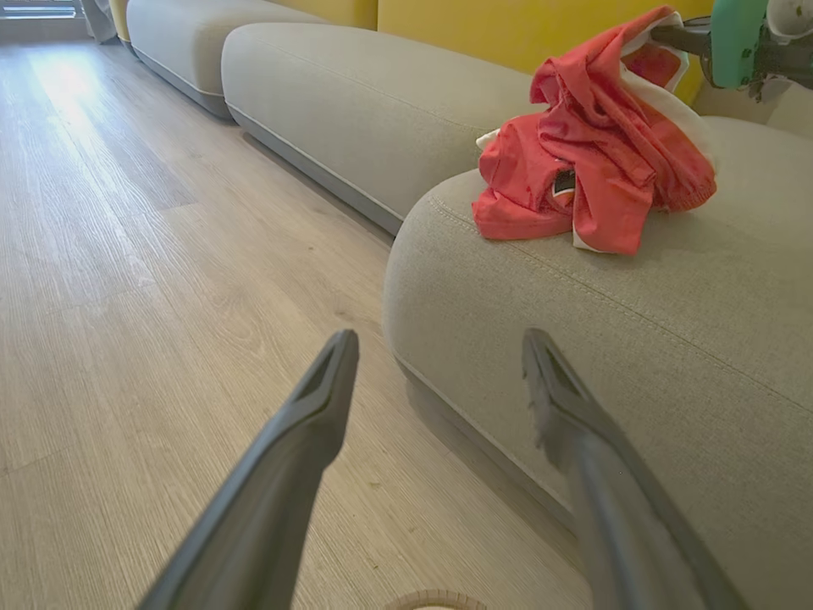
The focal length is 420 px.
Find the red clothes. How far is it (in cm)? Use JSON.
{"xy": [589, 152], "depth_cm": 36.1}
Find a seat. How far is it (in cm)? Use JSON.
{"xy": [759, 322], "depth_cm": 31.9}
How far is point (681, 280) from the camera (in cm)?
34.7
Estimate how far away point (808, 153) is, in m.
0.781
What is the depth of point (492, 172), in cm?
41.5
